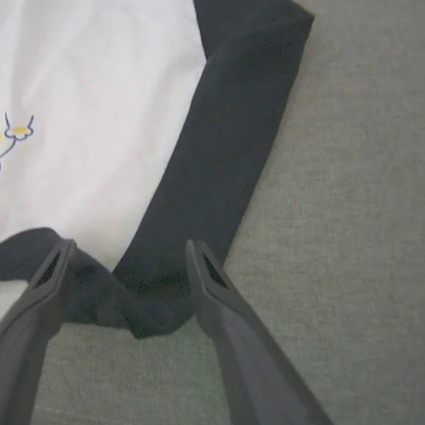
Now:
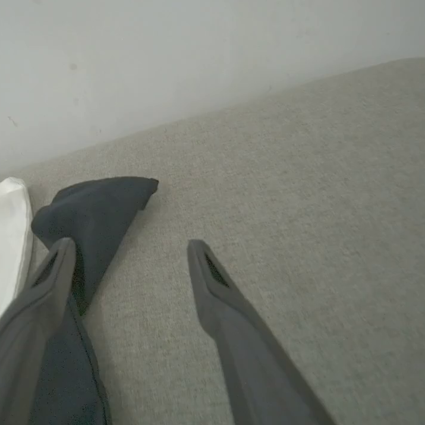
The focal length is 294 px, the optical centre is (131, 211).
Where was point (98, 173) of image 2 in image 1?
out of view
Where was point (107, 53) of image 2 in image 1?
out of view
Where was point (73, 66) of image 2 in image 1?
out of view
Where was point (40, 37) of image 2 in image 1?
out of view
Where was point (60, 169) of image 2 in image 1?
out of view
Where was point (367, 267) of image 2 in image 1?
out of view
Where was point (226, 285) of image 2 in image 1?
on the gripper
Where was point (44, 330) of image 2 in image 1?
on the gripper
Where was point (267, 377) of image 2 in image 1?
on the gripper
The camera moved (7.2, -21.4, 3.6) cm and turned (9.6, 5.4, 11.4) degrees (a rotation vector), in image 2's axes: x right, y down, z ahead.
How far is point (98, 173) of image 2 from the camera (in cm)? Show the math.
Match in image 1: out of view, so can't triangulate
Depth ~ 31.2 cm
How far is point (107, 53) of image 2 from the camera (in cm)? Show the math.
Match in image 1: out of view, so can't triangulate
Depth ~ 39.1 cm
